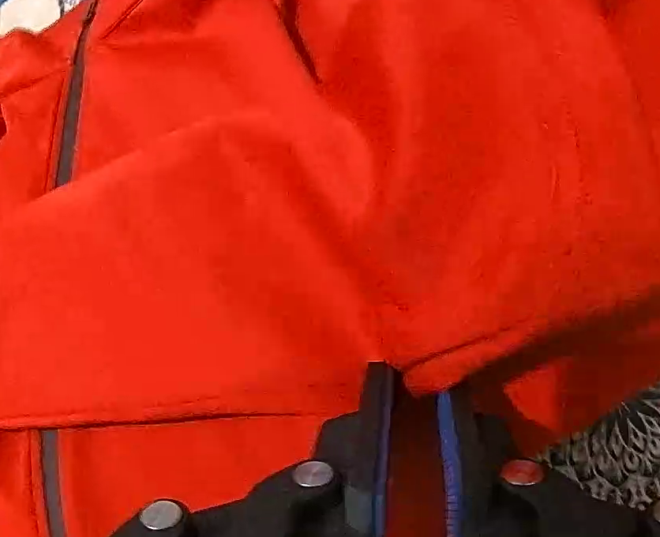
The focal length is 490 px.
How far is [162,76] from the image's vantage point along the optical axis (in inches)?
8.69

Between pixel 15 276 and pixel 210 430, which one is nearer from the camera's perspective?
pixel 210 430

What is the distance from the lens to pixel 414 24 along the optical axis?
12.4cm

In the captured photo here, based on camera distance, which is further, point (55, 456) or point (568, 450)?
point (55, 456)

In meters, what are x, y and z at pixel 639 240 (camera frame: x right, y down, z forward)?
(0.069, -0.006, 0.093)

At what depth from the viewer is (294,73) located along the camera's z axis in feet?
0.606

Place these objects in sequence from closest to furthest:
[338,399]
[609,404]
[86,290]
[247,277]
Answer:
[609,404] < [338,399] < [247,277] < [86,290]

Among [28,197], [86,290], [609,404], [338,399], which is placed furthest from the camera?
[28,197]

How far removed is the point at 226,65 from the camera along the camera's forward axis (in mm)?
205

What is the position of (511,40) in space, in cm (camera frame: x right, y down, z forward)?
(4.6, -6.1, 11.2)

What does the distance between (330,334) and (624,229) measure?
0.082 meters

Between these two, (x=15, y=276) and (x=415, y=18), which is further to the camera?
(x=15, y=276)

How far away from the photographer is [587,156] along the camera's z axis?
0.099m

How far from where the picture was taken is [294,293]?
0.470ft

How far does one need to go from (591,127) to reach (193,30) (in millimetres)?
213

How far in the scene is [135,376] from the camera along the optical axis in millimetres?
152

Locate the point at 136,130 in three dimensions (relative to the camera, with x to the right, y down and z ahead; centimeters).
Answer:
(-9.3, -6.4, 21.1)

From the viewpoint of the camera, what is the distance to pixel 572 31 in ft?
0.350

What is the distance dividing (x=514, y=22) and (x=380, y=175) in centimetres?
5.8

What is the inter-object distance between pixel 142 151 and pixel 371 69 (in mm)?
110

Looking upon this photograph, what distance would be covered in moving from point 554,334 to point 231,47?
0.619ft

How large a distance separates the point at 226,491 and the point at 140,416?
0.039 metres

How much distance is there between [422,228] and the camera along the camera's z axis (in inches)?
4.71
